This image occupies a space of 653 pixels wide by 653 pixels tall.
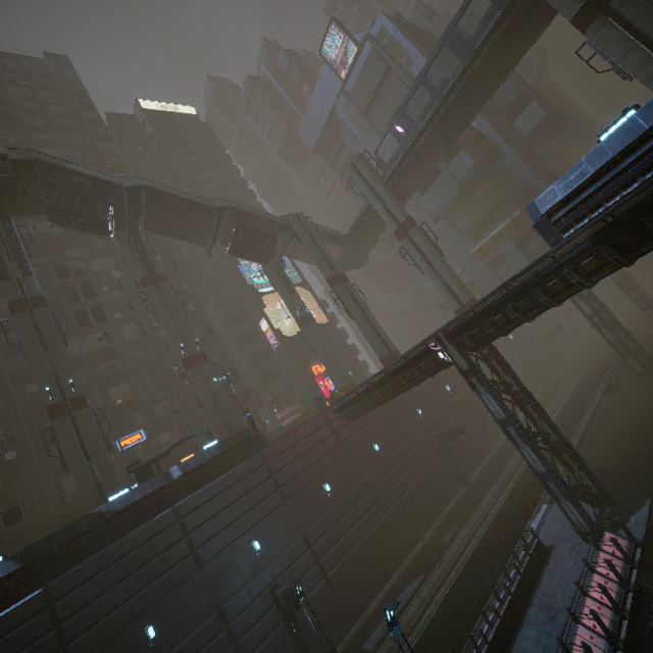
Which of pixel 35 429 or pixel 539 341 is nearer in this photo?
pixel 35 429

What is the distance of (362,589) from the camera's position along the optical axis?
21.7 m

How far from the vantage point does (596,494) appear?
16438 mm

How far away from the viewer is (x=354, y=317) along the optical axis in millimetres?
29844

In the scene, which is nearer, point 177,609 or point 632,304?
point 177,609

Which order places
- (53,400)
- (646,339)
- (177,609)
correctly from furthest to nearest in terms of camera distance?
(646,339), (53,400), (177,609)

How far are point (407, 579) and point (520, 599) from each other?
8.93m

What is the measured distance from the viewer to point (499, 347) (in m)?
43.5

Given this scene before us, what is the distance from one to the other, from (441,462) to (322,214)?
58.8 m

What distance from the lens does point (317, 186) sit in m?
72.1

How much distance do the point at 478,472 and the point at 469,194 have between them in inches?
1179

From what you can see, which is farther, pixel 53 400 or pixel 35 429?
pixel 35 429

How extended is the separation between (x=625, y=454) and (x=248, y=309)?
39137mm

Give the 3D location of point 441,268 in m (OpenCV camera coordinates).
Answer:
(9.79, -4.92, 27.84)

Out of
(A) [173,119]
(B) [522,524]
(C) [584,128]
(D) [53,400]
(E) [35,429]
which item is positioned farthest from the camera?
(A) [173,119]

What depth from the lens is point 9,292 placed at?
2492 centimetres

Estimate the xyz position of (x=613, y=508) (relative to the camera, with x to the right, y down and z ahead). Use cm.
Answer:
(1454, 922, 1653)

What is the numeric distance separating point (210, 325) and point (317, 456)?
20163mm

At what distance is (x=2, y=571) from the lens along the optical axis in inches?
617

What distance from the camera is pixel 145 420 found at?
3156 cm

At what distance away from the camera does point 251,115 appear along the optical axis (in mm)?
76312

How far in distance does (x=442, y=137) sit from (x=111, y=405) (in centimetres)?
3830

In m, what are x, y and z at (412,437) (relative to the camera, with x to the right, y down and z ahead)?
(7.84, 10.07, 29.69)
